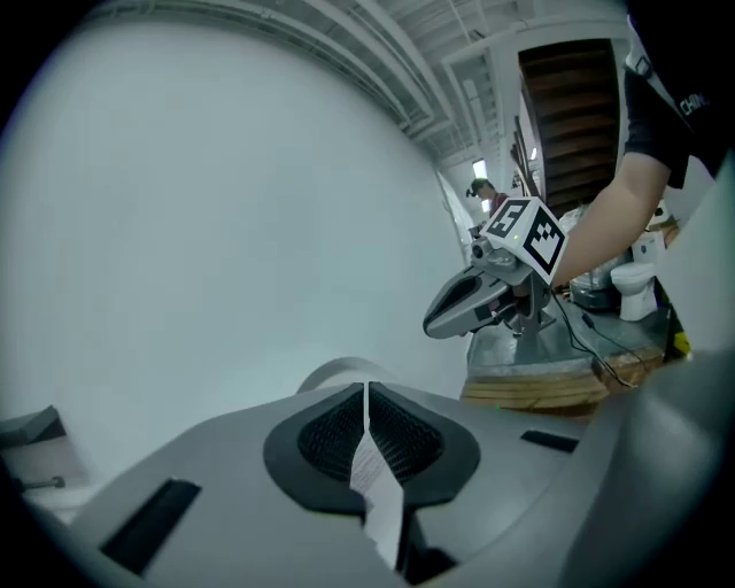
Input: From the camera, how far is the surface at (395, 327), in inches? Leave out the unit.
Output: 23.8
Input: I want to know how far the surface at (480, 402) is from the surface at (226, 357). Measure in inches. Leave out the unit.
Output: 54.9
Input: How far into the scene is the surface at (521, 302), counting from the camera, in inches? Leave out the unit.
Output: 6.2
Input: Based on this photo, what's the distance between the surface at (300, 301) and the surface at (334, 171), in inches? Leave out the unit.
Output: 18.1
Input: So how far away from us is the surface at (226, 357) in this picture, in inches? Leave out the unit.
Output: 9.4
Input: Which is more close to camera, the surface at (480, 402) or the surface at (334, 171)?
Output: surface at (334, 171)
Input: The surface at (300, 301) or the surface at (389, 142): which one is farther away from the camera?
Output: surface at (389, 142)
